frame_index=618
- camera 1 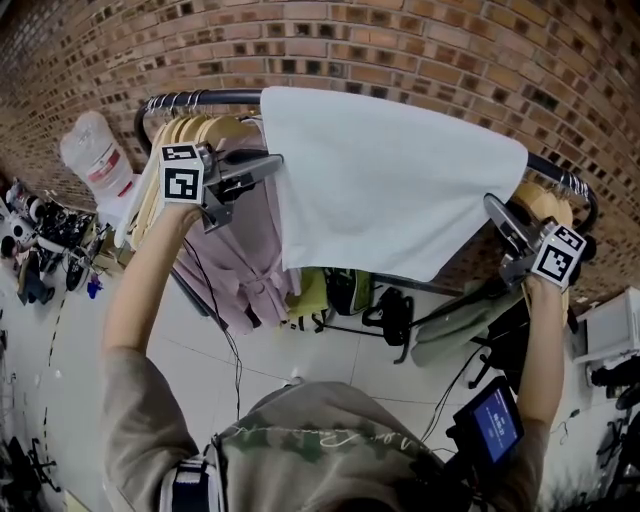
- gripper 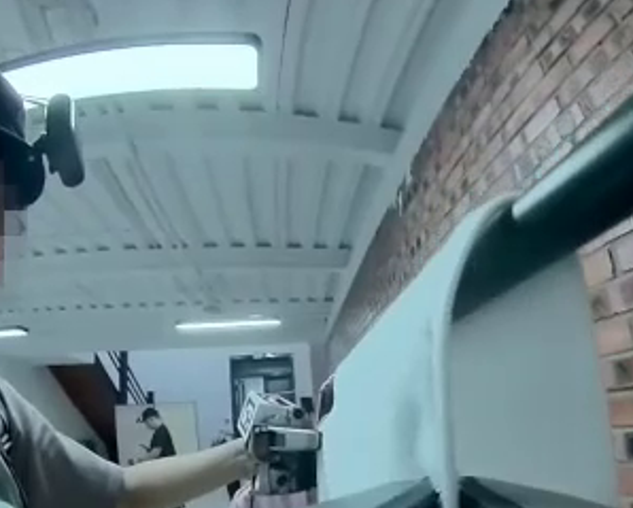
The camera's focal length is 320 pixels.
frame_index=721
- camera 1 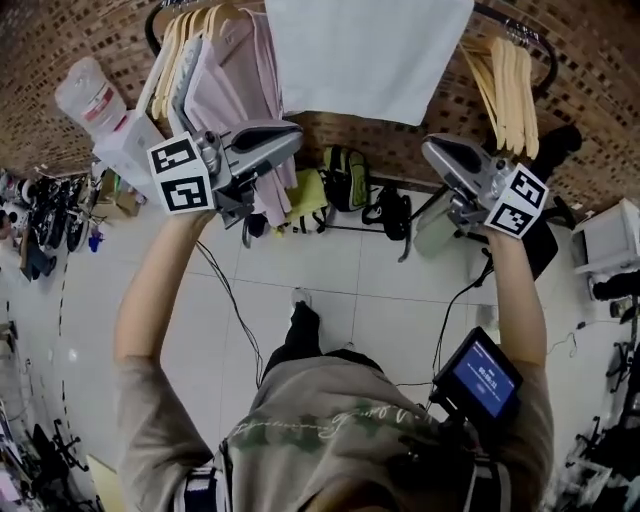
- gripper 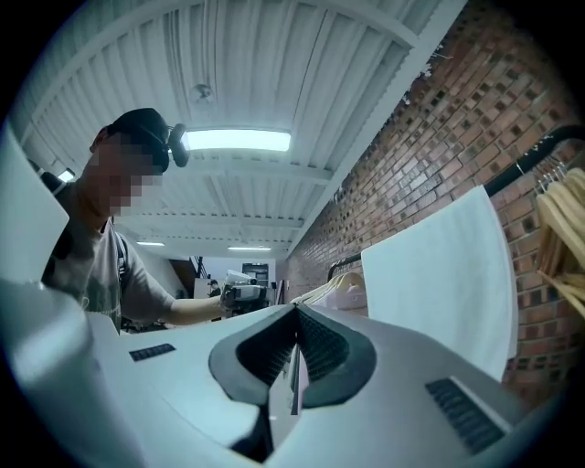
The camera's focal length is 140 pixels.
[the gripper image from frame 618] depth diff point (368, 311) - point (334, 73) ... 55 centimeters
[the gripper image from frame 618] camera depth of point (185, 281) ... 365 centimeters
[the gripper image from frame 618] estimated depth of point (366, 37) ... 132 centimeters
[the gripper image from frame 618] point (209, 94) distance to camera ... 165 centimeters
